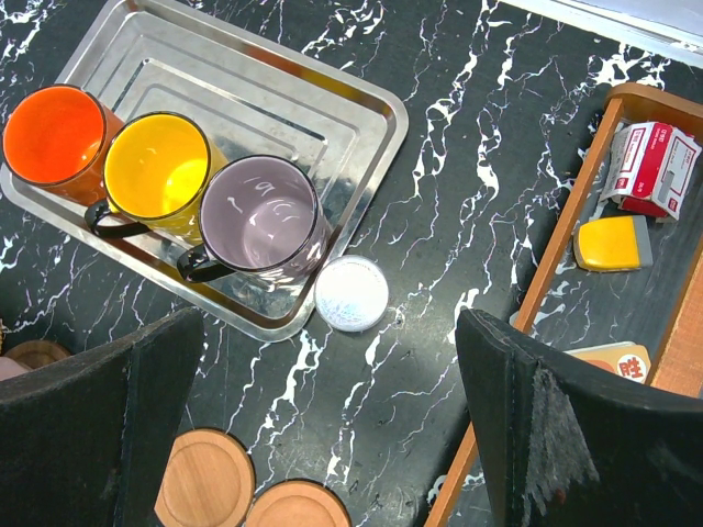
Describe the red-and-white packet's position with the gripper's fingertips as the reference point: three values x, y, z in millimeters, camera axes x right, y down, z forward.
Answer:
(251, -108, 195)
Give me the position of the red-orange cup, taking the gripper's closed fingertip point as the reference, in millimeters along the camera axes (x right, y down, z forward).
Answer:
(-250, -136, 228)
